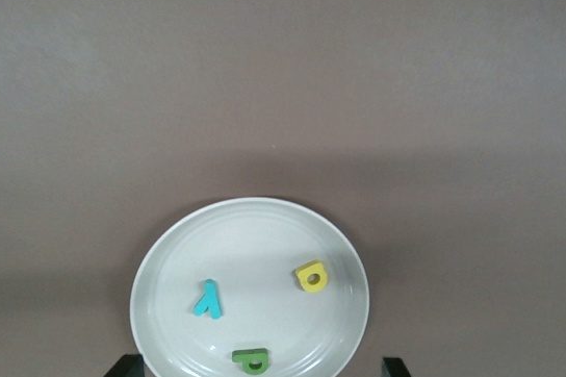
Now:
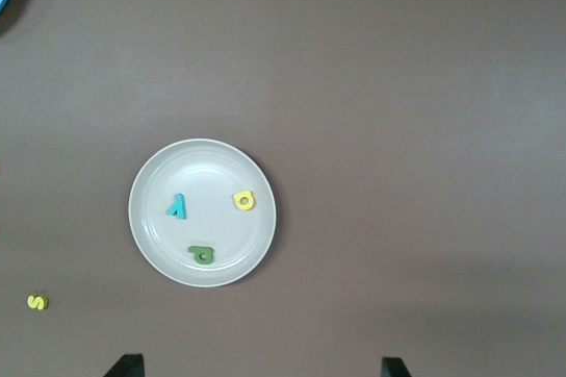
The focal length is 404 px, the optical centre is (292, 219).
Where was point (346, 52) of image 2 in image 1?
[459, 34]
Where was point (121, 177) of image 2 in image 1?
[103, 265]
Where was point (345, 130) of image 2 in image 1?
[457, 156]
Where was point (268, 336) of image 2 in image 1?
out of view
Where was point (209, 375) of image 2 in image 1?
out of view
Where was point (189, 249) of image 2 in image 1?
[232, 356]
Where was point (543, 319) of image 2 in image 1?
out of view
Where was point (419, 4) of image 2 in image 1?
out of view
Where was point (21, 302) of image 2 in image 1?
out of view
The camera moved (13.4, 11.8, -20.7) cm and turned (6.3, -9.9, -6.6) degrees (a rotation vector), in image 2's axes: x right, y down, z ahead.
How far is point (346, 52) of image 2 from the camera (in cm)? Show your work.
In image 1: (459, 34)
Lens distortion: small
Corrected for the turn = (459, 34) rotated by (-6.3, 9.9, 6.6) degrees = (558, 96)
Disparity in x = 558 - 346 = 212 px
Pixels from centre = 558 - 292 = 266 px
Depth = (focal length × move right - pixels from centre × move ahead) / disparity = (404 × 13.4 - 266 × (-20.7)) / 212 = (5413.6 - (-5506.2)) / 212 = 10919.8 / 212 = 51.5 cm
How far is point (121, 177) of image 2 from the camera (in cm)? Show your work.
In image 1: (103, 265)
Lens distortion: small
Corrected for the turn = (103, 265) rotated by (-6.3, 9.9, 6.6) degrees = (174, 289)
Disparity in y = 289 - 177 = 112 px
Pixels from centre = 289 - 219 = 70 px
Depth = (focal length × move down - pixels from centre × move ahead) / disparity = (404 × 11.8 - 70 × (-20.7)) / 112 = (4767.2 - (-1449)) / 112 = 6216.2 / 112 = 55.5 cm
